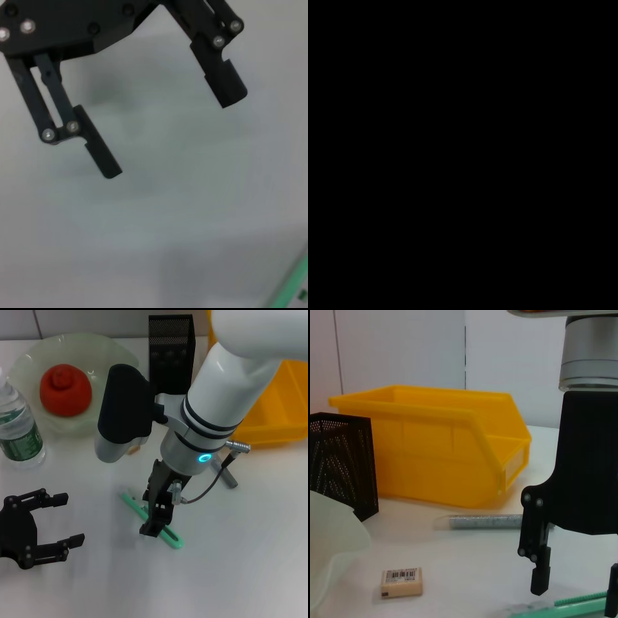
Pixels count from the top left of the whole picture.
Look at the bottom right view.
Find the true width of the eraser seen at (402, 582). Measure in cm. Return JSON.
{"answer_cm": 2.1}

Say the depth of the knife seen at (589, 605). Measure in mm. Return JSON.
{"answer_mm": 294}

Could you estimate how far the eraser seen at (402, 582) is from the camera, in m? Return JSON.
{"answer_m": 0.307}

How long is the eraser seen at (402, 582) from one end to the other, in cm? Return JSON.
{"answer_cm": 3.2}

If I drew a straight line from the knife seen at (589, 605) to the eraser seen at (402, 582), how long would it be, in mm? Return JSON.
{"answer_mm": 143}

